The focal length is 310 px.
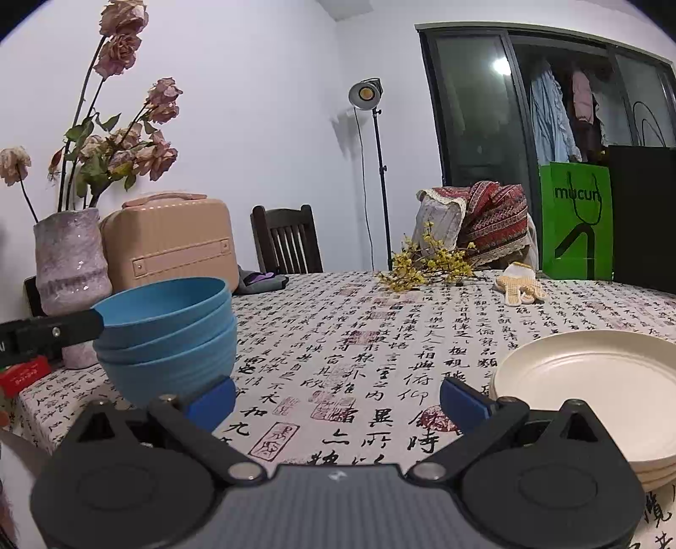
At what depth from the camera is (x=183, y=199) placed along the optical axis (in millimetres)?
627

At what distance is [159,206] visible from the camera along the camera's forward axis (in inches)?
20.96

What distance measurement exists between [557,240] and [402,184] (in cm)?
147.4

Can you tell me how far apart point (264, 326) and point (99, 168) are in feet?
1.288

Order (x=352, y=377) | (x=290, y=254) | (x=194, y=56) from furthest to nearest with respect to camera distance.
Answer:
(x=290, y=254) > (x=194, y=56) > (x=352, y=377)

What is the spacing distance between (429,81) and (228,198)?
1775 mm

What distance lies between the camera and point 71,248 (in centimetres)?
34.1

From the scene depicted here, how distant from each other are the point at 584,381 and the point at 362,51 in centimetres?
251.4

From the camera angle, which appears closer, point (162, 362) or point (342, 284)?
point (162, 362)

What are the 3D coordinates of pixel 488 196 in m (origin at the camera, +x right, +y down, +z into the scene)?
(0.604, -0.441, 1.123)

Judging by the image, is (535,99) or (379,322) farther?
(535,99)

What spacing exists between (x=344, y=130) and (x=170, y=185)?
149.3 cm

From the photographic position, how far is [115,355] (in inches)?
8.03

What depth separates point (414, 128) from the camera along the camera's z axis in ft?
6.056

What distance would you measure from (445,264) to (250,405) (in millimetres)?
540

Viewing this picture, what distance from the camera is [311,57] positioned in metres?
1.472

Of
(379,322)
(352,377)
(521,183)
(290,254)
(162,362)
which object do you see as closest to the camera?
(162,362)

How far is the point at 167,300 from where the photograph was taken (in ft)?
1.104

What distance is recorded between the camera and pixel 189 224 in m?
0.605

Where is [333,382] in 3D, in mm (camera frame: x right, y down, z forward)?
(-6, 79, 312)

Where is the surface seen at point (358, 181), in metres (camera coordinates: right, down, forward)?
(0.130, -0.839, 2.035)

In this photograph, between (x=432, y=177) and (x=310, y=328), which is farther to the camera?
(x=432, y=177)

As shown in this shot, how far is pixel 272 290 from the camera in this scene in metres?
0.777
